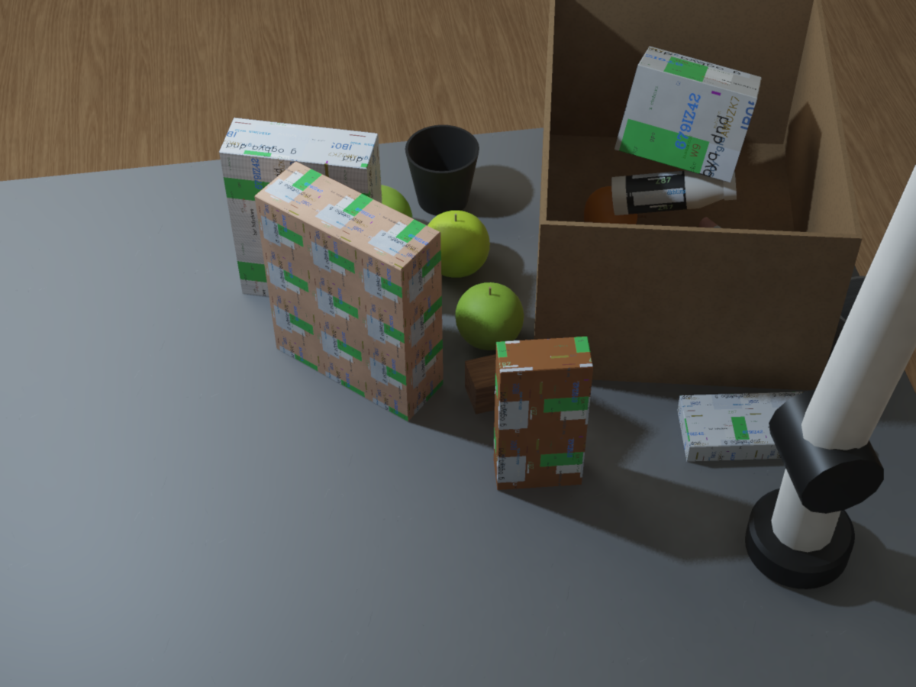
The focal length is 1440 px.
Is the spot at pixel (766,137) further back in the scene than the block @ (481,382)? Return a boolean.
True

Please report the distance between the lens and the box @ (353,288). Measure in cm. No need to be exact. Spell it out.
One hundred thirty-eight centimetres.

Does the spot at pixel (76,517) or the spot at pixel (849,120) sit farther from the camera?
The spot at pixel (849,120).

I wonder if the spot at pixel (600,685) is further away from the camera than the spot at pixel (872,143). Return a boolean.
False

